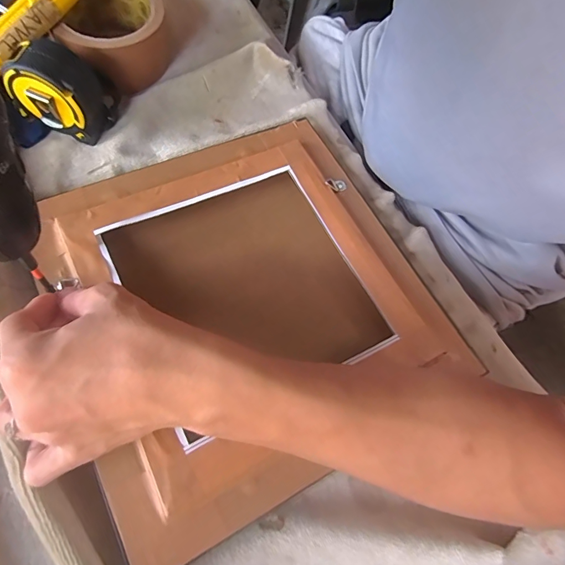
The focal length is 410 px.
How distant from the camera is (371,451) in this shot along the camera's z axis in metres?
0.206

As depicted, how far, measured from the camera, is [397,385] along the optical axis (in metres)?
0.231

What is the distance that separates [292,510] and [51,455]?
138 millimetres

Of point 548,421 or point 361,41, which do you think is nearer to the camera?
point 548,421

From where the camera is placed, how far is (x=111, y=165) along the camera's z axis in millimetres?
318

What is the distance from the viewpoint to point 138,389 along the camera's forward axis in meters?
0.188

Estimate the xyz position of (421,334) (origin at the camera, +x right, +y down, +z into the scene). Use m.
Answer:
(0.094, 0.035, 0.291)

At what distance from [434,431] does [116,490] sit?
16.9cm

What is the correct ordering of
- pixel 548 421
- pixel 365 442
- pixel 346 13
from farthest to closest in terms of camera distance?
pixel 346 13, pixel 548 421, pixel 365 442

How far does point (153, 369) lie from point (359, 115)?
31.5 centimetres

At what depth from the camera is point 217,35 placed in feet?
1.322

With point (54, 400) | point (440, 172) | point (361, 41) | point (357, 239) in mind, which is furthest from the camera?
point (361, 41)

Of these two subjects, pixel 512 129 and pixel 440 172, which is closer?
pixel 512 129

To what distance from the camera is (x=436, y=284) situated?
338 millimetres

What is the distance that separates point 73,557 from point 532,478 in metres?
0.224

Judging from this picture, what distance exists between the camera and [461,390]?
0.232 metres

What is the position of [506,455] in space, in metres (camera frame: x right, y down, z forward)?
(0.105, 0.081, 0.208)

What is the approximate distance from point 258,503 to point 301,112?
0.313m

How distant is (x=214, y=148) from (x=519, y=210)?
221 millimetres

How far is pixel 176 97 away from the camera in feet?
1.167

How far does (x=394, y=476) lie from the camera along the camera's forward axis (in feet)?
0.694

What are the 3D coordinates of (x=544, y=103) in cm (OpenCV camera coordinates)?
(11.5, -7.9, 18.7)

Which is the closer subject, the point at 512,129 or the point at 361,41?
the point at 512,129
